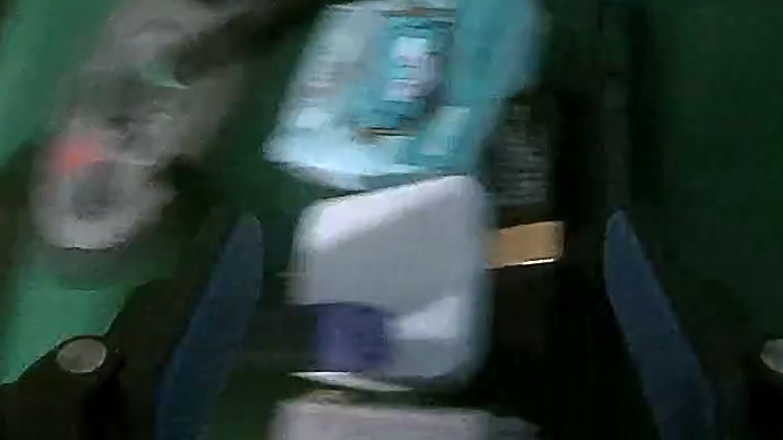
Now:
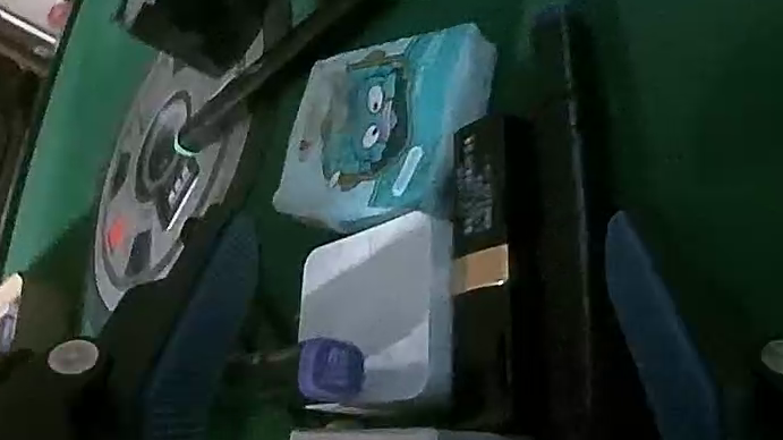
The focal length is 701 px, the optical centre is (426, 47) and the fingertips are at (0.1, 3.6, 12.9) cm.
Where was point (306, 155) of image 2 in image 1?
[316, 102]
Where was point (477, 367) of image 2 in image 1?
[510, 346]
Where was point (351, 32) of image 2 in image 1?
out of view
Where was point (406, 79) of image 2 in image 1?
[454, 35]
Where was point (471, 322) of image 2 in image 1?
[510, 298]
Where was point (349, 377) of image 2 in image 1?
[362, 345]
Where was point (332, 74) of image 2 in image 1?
[355, 20]
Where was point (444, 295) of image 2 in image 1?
[480, 267]
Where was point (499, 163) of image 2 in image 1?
[552, 136]
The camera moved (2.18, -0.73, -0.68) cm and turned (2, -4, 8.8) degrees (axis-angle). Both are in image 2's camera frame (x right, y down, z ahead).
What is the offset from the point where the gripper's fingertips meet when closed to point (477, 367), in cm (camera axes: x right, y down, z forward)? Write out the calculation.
Same point in image 1: (510, 346)
Lens distortion: significant, but it mostly cancels in the depth
Without the rotation = (510, 346) rotated by (-2, 4, -8.8) degrees = (610, 359)
Disparity in x = 610 - 477 = 133 px
Pixels from centre = 610 - 426 = 184 px
Depth = (focal length * move right - pixels from centre * move ahead) / disparity = (701 * 2.18 - 184 * (-0.68)) / 133 = (1528.18 - (-125.12)) / 133 = 1653.3 / 133 = 12.4 cm
Right of the camera ≈ 1.0 cm
Down from the camera ≈ 6.2 cm
Offset = (right, down, depth) - fingertips = (1.0, 6.2, 12.4) - (0.1, 3.6, 12.9) = (0.9, 2.6, -0.5) cm
If I closed now, would that point be between the fingertips? no
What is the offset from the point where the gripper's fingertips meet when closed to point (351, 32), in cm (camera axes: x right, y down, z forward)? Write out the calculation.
Same point in image 1: out of view, so can't triangulate
Depth ≈ 25.3 cm
Right of the camera = (x - centre x) * depth / focal length = (351 - 426) * 25.3 / 701 = -2.7 cm
Down from the camera = (y - centre y) * depth / focal length = (32 - 47) * 25.3 / 701 = -0.5 cm
Offset = (right, down, depth) - fingertips = (-2.7, -0.5, 25.3) - (0.1, 3.6, 12.9) = (-2.8, -4.1, 12.4) cm
If I closed now, would that point be between the fingertips? no
